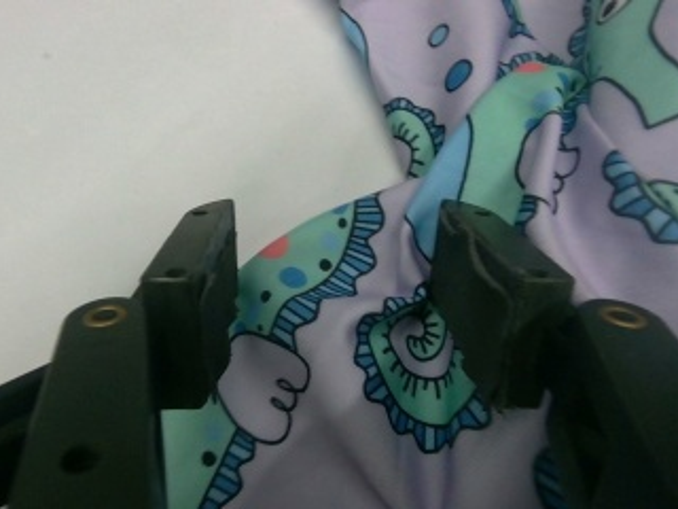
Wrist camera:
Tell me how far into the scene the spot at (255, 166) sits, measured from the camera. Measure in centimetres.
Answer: 12.4cm
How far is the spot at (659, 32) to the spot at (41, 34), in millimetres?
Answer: 175mm
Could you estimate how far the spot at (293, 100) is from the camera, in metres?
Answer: 0.133m
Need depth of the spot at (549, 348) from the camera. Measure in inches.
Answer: 3.1in
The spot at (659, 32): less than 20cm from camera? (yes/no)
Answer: yes
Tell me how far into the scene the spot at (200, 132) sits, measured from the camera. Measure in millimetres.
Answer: 128mm
